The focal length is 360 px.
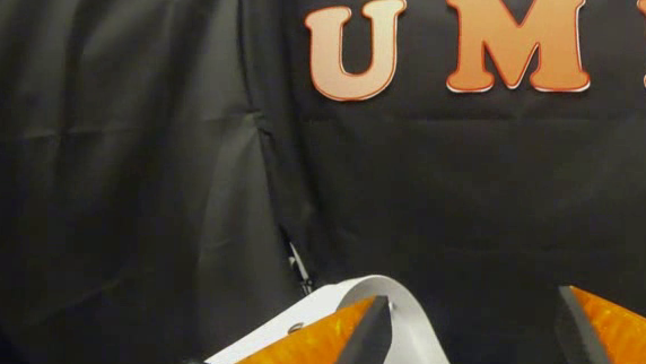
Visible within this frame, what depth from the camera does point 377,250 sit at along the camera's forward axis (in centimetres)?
114.4

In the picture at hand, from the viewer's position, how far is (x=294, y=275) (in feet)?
4.017

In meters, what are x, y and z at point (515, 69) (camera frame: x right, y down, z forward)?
(0.465, -0.324, 0.771)

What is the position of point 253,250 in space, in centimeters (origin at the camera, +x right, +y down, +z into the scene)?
(-24.4, 25.3, 117.1)

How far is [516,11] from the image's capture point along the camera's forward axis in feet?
2.422

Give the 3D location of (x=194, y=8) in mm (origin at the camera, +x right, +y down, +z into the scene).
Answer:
(-521, -634, 1087)

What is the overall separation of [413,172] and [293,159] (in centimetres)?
42.8

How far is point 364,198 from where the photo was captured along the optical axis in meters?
1.109

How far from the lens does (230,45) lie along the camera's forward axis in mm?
1181

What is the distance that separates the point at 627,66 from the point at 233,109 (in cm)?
118.4

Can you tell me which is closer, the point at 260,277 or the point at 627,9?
the point at 627,9

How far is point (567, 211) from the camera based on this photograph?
0.784 meters

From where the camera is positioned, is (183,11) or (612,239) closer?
(612,239)

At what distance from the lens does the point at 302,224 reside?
4.129 feet

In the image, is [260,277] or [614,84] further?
[260,277]

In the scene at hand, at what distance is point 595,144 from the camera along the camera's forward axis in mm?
705

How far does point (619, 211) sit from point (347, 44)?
0.953 m

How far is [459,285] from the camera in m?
1.025

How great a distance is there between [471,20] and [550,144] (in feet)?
1.419

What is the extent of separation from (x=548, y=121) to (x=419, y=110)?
0.348 m

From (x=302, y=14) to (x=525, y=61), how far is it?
747 mm
